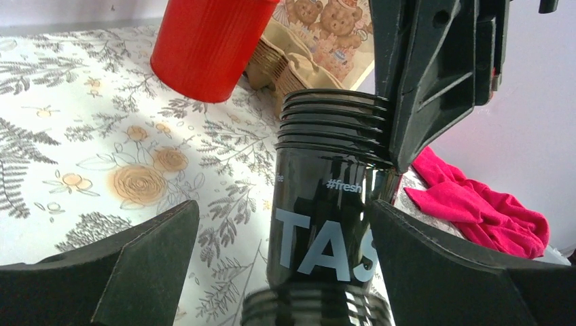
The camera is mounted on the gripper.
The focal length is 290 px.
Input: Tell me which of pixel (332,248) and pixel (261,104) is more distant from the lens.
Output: pixel (261,104)
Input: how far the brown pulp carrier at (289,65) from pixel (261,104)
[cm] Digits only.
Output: 7.6
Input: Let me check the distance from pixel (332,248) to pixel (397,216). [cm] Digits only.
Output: 5.0
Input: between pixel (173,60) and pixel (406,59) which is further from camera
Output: pixel (173,60)
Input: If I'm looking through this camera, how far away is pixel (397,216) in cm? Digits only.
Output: 11.6
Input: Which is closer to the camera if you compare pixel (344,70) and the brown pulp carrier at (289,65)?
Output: brown pulp carrier at (289,65)
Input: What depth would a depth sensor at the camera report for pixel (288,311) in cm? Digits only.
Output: 14.0
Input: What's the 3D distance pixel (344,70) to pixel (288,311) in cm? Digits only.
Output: 41.0
